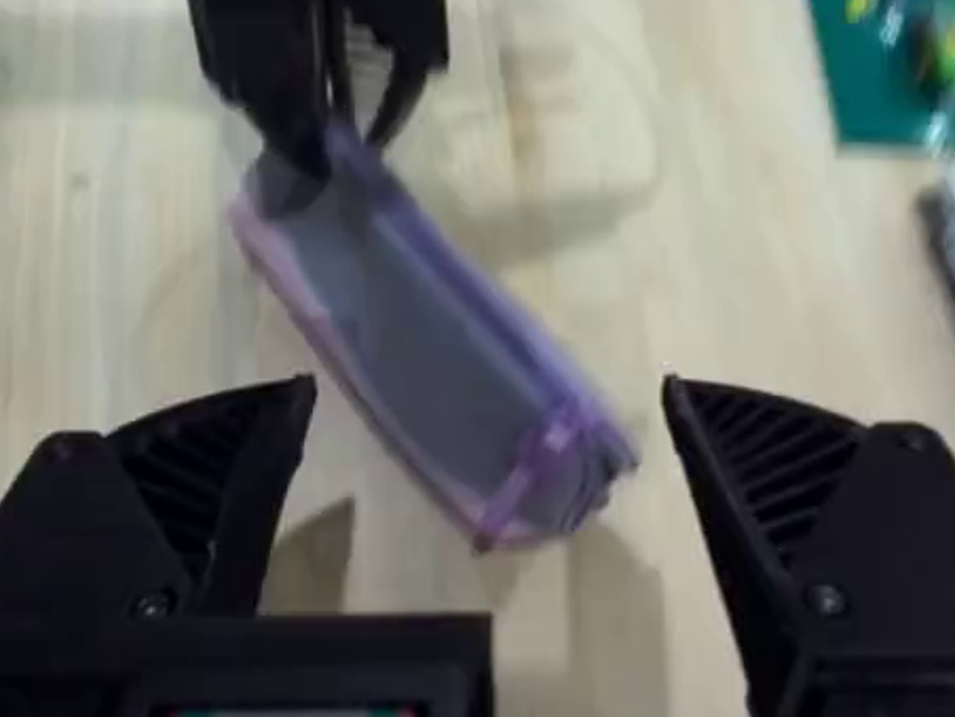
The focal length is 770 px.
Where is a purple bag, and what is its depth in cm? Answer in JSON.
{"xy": [476, 398], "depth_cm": 29.0}
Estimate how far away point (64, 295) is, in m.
0.367
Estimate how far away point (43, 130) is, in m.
0.394
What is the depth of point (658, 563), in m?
0.360
